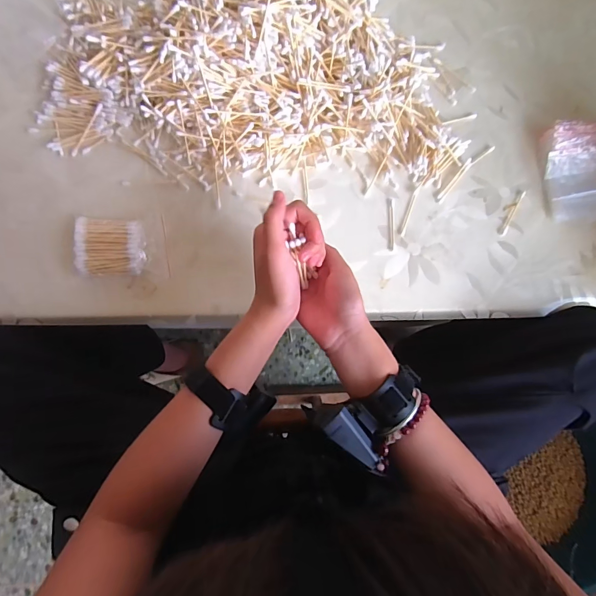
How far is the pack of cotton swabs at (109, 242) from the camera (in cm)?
43.0
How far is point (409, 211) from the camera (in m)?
0.483
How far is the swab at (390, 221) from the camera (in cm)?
48.1
